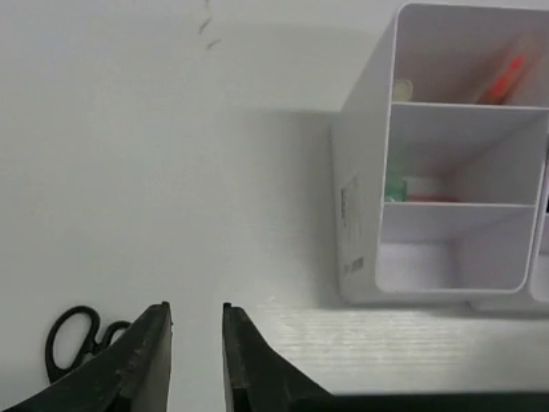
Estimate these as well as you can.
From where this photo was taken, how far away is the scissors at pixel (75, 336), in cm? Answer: approximately 33.3 centimetres
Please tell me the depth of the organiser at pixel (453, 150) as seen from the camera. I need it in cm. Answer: approximately 36.3 centimetres
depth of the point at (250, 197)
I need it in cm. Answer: approximately 38.6 centimetres
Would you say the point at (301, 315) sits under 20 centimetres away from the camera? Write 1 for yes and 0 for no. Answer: 0
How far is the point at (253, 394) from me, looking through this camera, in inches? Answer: approximately 3.1 inches
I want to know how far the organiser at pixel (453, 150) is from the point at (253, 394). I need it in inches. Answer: approximately 12.4 inches
